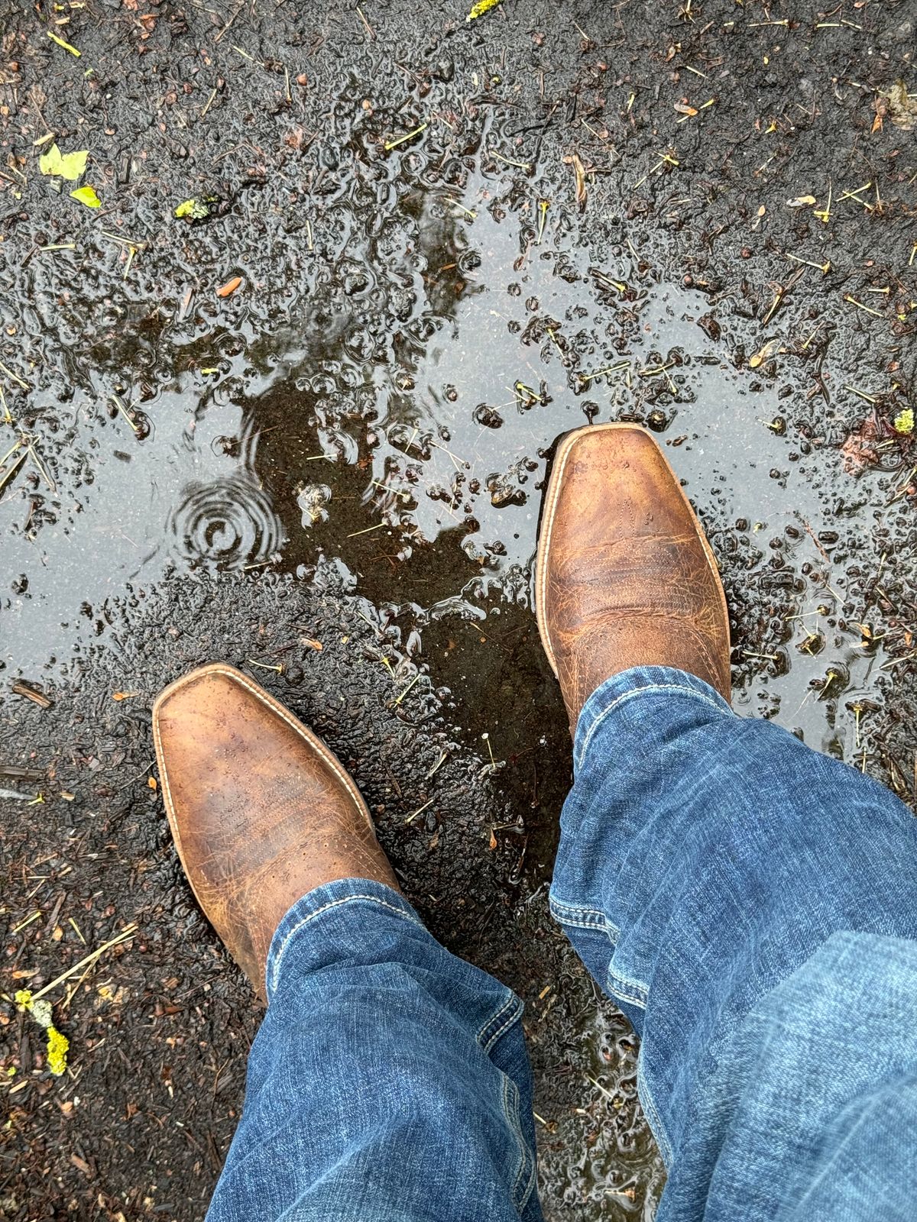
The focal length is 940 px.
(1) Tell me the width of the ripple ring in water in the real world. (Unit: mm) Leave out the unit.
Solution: 67
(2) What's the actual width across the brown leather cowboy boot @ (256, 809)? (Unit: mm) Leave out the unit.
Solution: 110
